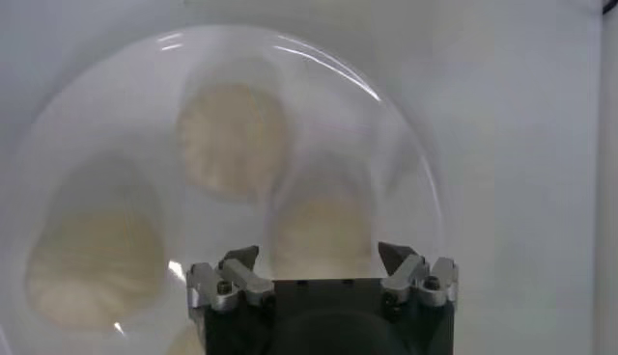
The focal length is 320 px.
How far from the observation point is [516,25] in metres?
0.307

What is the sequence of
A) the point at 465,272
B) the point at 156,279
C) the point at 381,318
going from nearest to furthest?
the point at 381,318 → the point at 156,279 → the point at 465,272

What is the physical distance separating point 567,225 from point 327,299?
0.924 ft

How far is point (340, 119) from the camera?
10.29 inches

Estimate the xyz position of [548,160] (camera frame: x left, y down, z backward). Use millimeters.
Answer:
(-228, -22, -302)

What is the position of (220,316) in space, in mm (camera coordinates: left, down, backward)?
(39, 58, -137)

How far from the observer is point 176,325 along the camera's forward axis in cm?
24.1

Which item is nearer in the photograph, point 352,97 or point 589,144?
point 352,97

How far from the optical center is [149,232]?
239mm

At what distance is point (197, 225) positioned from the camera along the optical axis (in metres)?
0.246

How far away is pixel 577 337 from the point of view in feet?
0.967

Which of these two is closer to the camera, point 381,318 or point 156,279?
point 381,318

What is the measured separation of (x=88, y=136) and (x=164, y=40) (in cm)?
8.8

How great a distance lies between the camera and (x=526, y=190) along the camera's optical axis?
29.6cm

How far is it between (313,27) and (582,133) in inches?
11.07

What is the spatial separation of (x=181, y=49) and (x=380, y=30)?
0.171m

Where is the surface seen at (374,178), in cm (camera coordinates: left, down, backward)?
(-5.2, -0.4, -26.3)

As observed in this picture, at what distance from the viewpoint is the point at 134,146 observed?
0.780ft

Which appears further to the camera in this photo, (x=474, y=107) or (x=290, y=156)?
(x=474, y=107)

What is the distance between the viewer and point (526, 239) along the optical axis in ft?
0.960

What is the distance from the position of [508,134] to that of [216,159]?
0.871 feet

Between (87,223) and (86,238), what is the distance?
0.037 feet

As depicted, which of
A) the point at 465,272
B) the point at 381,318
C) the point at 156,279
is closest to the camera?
the point at 381,318
